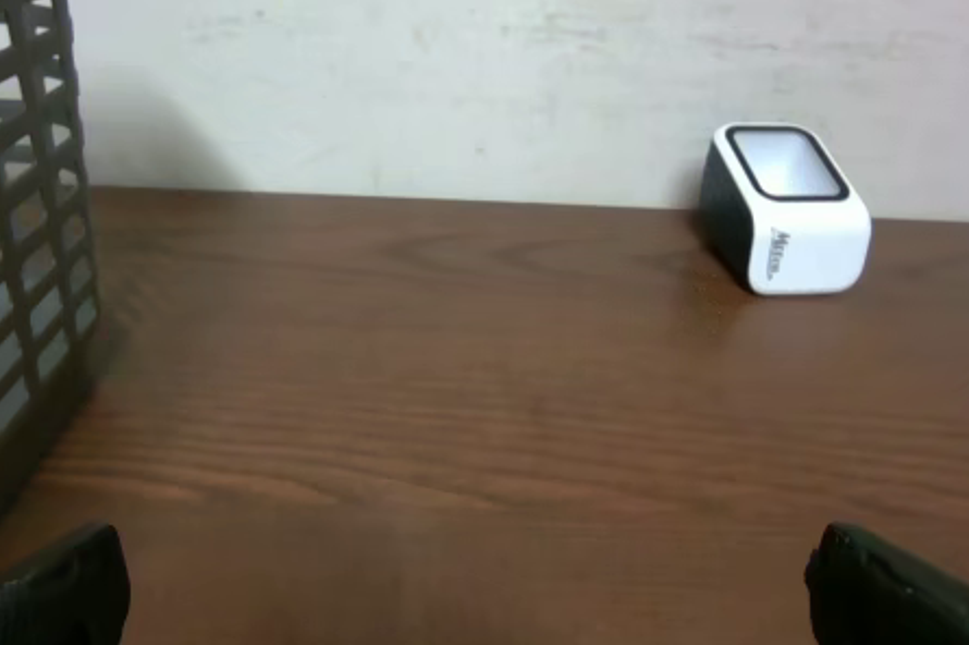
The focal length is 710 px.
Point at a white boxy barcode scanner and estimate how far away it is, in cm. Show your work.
Pixel: (784, 212)
Edge pixels: (702, 209), (865, 209)
Apparent span = 865 - 702 = 163 px
Actual span ≈ 11.1 cm
Distance = focal length * actual span / apparent span = 710 * 11.1 / 163 = 48.3 cm
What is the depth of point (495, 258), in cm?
52.3
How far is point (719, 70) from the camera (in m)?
0.547
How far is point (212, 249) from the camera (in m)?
0.517
